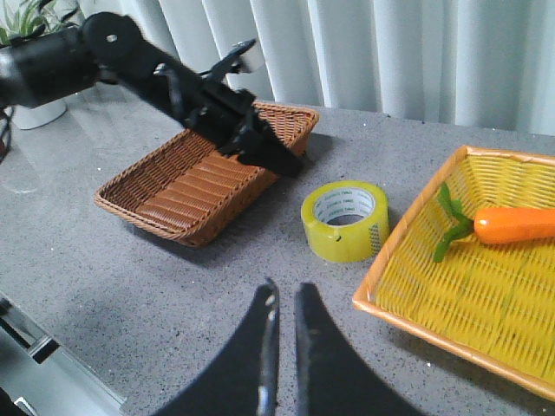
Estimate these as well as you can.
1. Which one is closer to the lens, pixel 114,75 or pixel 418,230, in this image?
pixel 114,75
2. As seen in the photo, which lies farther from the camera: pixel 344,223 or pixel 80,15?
pixel 80,15
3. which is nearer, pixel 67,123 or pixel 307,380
pixel 307,380
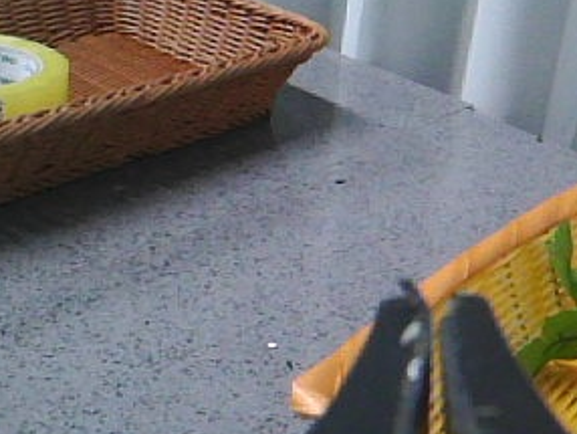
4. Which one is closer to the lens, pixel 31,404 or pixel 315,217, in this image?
pixel 31,404
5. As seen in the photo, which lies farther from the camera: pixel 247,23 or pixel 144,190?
pixel 247,23
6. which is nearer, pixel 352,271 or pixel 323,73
pixel 352,271
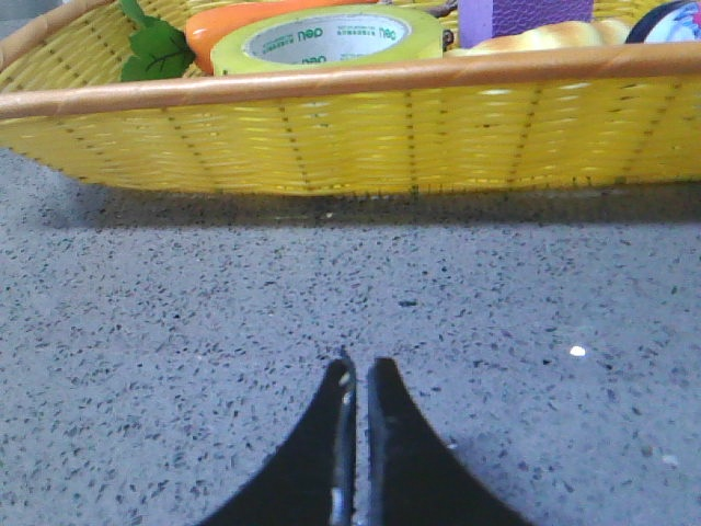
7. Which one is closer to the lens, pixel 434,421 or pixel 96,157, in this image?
pixel 434,421
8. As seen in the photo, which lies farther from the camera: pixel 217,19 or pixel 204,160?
pixel 217,19
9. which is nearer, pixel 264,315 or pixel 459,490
pixel 459,490
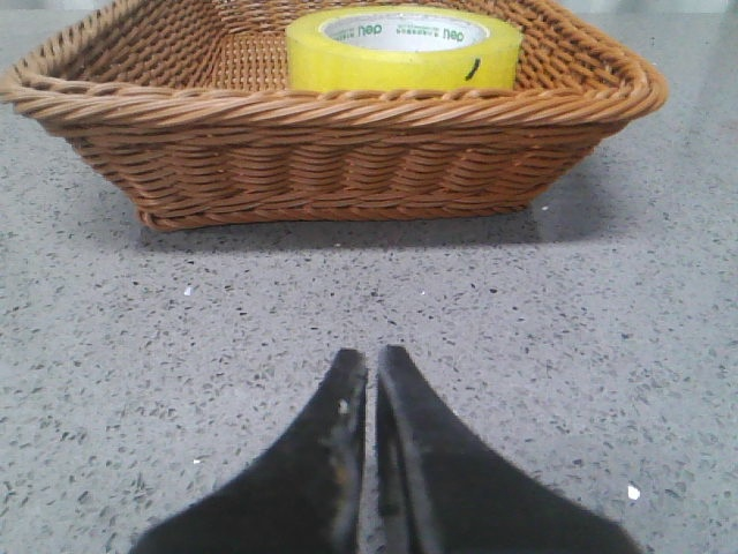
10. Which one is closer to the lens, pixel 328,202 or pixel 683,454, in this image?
pixel 683,454
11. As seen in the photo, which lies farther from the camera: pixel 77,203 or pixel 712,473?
pixel 77,203
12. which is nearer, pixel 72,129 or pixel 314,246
pixel 72,129
